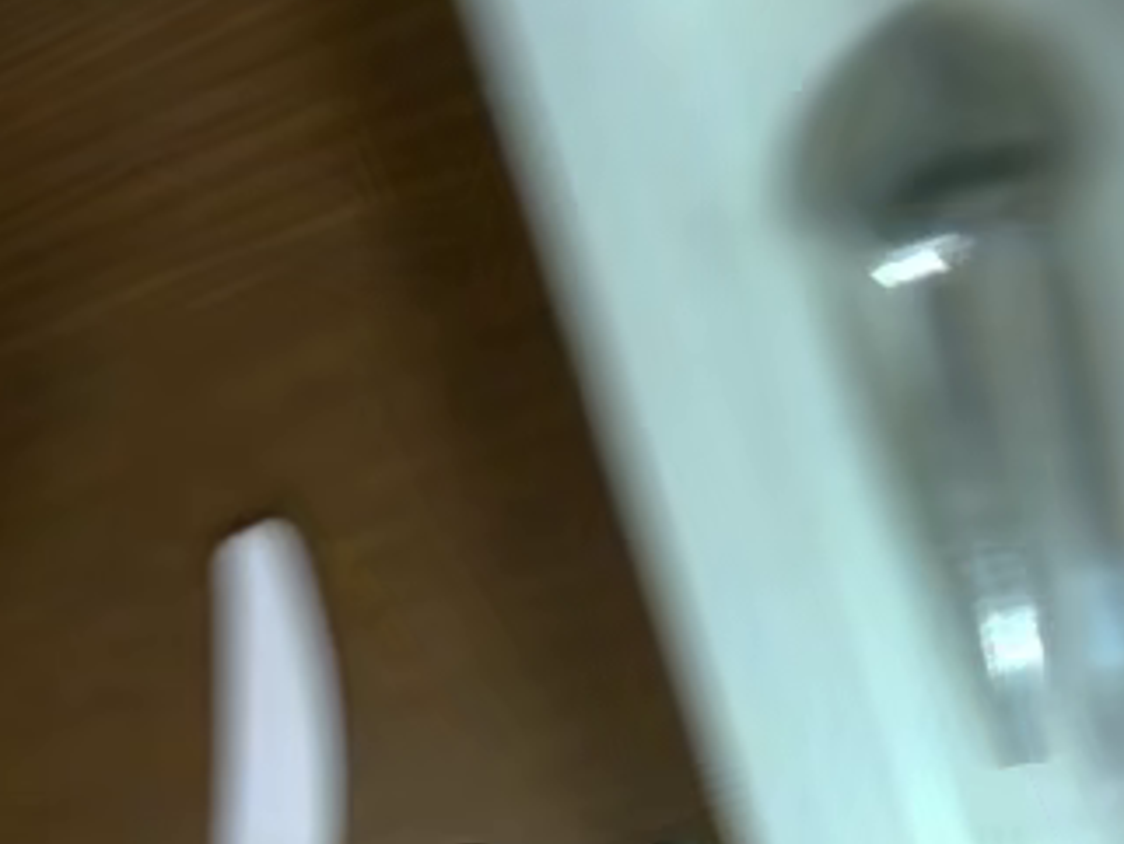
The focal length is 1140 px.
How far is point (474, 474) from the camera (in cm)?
22.0
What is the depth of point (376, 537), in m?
0.225
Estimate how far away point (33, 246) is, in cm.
23.1
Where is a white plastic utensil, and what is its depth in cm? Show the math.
Pixel: (278, 726)
Edge pixels: (214, 822), (340, 830)
Size in pixels = sqrt((340 - 214)**2 + (830 - 822)**2) = 126 px
True size ~ 2.7 cm
Distance = focal length * true size / size in pixels = 1140 * 2.7 / 126 = 24.4 cm
